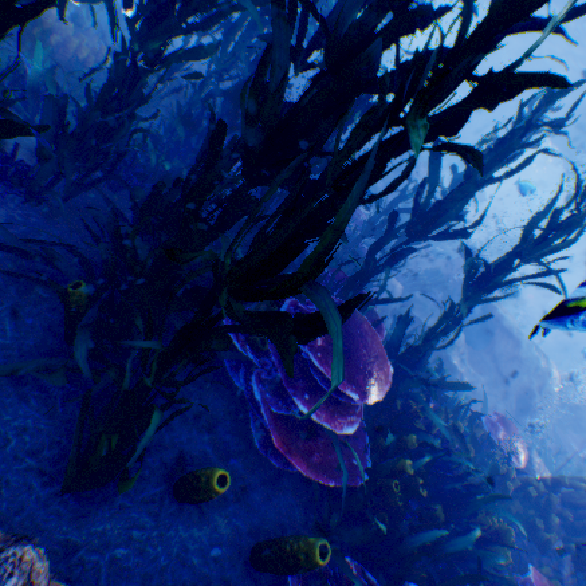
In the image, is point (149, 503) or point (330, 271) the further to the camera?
point (330, 271)

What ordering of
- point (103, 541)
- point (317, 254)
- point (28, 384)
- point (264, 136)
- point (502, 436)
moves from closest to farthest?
point (317, 254) < point (264, 136) < point (103, 541) < point (28, 384) < point (502, 436)

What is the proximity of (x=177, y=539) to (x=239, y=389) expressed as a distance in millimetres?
1155

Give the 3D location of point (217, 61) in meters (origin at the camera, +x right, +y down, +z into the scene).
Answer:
(-1.08, -3.42, 6.06)

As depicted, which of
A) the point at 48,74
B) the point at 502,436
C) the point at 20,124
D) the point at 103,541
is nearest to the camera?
the point at 20,124

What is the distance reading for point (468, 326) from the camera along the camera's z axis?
13.3 m

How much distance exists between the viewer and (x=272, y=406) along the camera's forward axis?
11.7 feet

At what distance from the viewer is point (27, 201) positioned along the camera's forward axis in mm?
4143

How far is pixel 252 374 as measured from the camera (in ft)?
12.0

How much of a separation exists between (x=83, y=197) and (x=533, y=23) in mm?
4560

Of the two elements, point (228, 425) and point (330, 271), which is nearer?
point (228, 425)

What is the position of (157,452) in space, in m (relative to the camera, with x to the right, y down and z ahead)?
(-0.95, 1.12, 3.40)

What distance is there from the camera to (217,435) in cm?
369

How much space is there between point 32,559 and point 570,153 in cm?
3271

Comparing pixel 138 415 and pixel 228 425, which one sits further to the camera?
pixel 228 425

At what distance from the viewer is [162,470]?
3365 millimetres

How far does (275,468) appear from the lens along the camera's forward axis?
386 cm

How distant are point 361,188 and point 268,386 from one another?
7.64ft

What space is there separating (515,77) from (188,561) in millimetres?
3483

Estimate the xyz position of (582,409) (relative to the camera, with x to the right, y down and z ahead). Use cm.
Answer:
(922, 365, 1326)

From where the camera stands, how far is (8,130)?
2263 mm

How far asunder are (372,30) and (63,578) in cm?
363

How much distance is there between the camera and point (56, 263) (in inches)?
133
